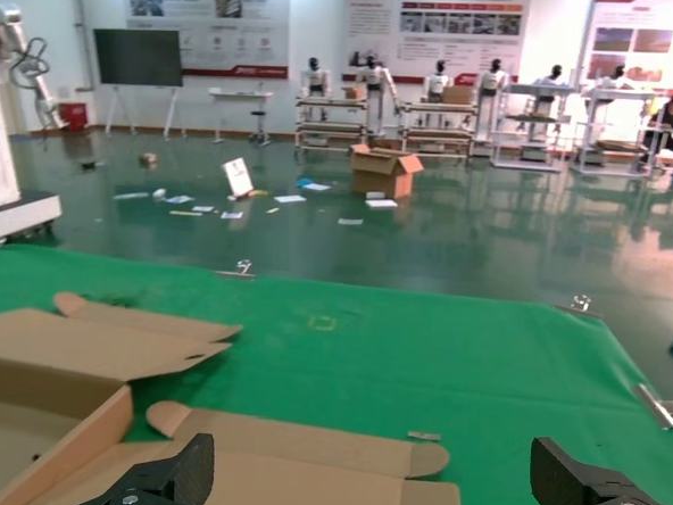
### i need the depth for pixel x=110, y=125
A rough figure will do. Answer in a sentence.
Along the camera's viewing axis, pixel x=110, y=125 is 719 centimetres out.

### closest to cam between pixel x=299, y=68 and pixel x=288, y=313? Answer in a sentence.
Comparing pixel x=299, y=68 and pixel x=288, y=313, the smaller distance from the camera belongs to pixel x=288, y=313.

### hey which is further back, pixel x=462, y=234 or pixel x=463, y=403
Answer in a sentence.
Depth comparison of pixel x=462, y=234 and pixel x=463, y=403: the farther is pixel x=462, y=234.

